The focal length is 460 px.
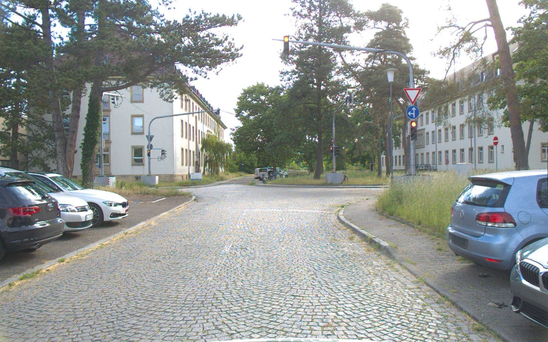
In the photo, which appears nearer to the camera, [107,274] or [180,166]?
[107,274]

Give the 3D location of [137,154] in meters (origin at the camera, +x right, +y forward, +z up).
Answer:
(-17.30, 56.54, 1.56)

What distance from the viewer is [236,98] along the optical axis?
6581cm

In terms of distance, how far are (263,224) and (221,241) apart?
3179 millimetres

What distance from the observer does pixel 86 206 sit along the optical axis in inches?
435

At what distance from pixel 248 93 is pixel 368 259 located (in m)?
56.9

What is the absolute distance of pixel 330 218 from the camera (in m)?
15.0

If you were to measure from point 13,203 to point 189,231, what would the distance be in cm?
463

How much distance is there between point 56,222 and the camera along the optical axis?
8563 millimetres

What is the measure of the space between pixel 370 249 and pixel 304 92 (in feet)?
130

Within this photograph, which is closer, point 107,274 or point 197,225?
point 107,274

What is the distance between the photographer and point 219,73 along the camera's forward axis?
27.4 meters

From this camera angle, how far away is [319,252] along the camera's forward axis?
28.3ft

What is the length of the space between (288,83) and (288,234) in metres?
41.2

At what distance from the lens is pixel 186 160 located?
62310mm

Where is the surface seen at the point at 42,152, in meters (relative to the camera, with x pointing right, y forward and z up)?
(-27.31, 53.35, 1.74)

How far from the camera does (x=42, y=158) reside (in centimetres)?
4669

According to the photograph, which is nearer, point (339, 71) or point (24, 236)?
point (24, 236)

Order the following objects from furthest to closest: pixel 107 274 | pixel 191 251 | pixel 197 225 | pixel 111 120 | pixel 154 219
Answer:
pixel 111 120 → pixel 154 219 → pixel 197 225 → pixel 191 251 → pixel 107 274

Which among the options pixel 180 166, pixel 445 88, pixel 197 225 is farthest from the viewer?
pixel 180 166

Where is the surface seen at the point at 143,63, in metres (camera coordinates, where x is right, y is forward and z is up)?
(-6.65, 22.72, 4.92)

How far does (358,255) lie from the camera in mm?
8432

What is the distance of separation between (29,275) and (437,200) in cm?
905
